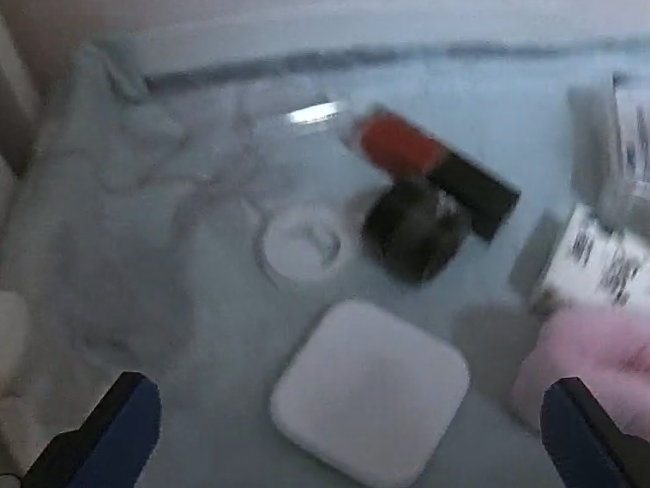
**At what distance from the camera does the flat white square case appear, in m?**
0.215

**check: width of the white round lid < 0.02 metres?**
no

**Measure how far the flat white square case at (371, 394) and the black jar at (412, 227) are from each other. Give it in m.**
0.073

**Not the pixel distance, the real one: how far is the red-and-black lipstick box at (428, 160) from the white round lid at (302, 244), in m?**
0.075

